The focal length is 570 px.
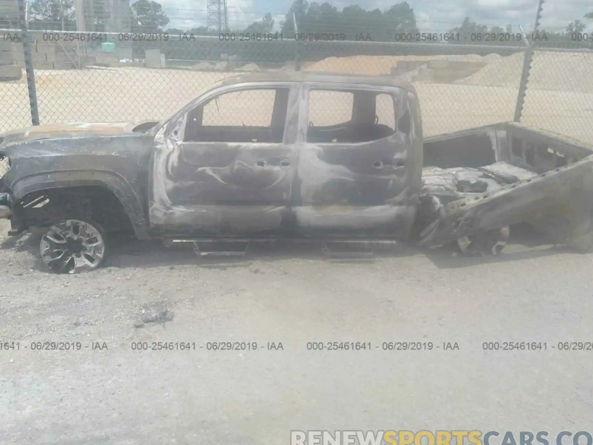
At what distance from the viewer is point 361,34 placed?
8.28 metres

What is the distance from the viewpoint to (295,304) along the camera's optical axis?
4.69 m

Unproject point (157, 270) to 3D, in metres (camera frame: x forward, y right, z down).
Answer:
(5.29, -1.30, 0.45)

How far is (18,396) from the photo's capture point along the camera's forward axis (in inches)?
137

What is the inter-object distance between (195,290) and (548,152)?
4.44m

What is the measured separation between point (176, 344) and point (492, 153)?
520 centimetres

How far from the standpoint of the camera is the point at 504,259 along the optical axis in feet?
19.2

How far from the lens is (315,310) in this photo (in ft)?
15.1

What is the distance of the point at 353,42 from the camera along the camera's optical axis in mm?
7650

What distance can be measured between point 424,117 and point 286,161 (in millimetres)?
11464

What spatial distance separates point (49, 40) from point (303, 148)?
4121mm

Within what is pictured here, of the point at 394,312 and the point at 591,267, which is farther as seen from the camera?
the point at 591,267

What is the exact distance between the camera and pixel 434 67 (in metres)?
24.0

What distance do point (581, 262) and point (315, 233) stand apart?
111 inches

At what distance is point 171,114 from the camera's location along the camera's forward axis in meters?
5.26

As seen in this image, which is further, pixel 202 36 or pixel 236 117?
pixel 236 117

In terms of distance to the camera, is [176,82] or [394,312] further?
[176,82]

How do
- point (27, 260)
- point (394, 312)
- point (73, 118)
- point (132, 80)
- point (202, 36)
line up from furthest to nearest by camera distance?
1. point (132, 80)
2. point (73, 118)
3. point (202, 36)
4. point (27, 260)
5. point (394, 312)

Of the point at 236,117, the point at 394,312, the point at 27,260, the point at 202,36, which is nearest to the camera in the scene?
the point at 394,312

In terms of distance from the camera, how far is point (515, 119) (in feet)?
27.8

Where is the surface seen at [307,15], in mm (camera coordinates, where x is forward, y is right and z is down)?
(7429, 151, -2732)

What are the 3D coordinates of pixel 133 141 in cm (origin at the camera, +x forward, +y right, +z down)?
(510, -147, -73)

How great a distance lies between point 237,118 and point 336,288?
6.51m
